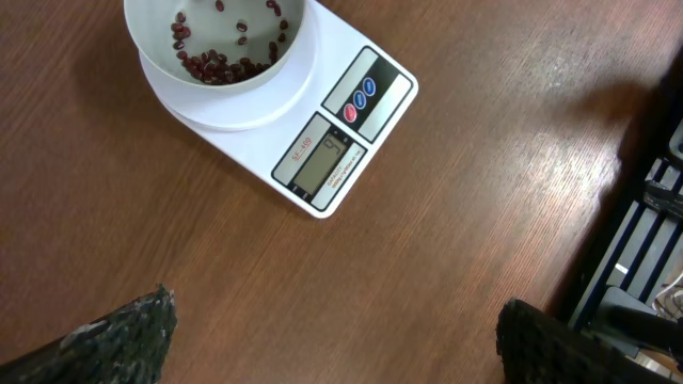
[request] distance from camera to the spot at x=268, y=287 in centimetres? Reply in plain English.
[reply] Roughly 30.6cm from the viewpoint.
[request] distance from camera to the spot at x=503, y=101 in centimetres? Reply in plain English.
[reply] Roughly 33.0cm from the viewpoint.
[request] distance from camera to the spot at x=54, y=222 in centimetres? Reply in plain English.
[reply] Roughly 29.7cm from the viewpoint.
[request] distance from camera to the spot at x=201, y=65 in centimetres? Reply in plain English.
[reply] Roughly 26.9cm from the viewpoint.
